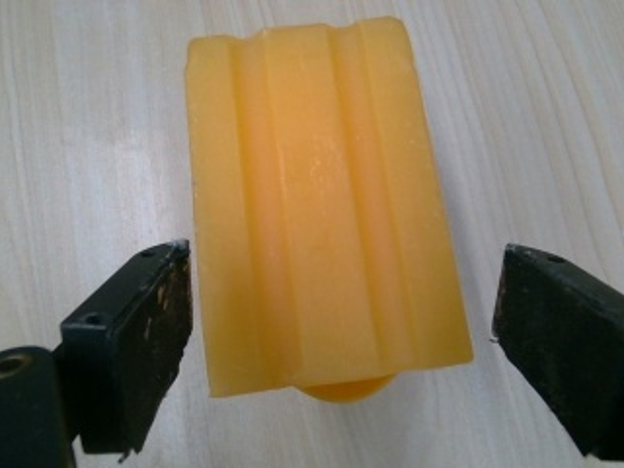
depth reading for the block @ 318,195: 12.1 centimeters
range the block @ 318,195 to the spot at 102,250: 13.5 centimeters
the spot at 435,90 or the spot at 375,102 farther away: The spot at 435,90
